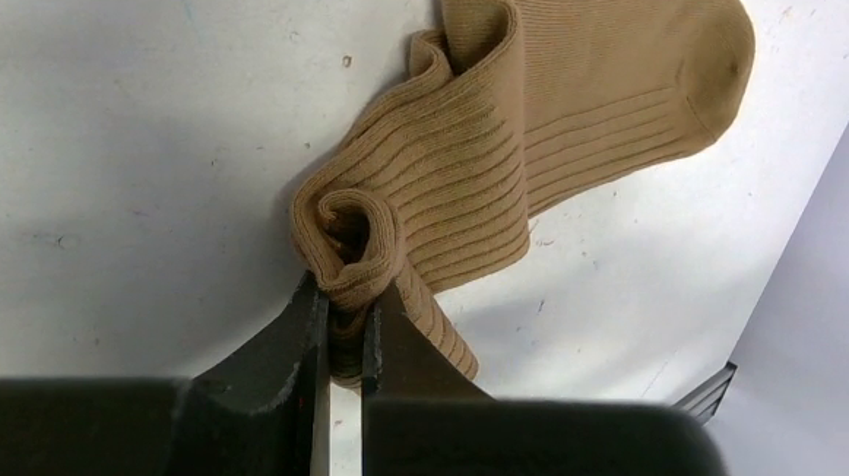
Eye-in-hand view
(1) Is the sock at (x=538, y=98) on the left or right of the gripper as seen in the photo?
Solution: right
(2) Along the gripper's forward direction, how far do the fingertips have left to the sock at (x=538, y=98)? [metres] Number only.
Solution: 0.070
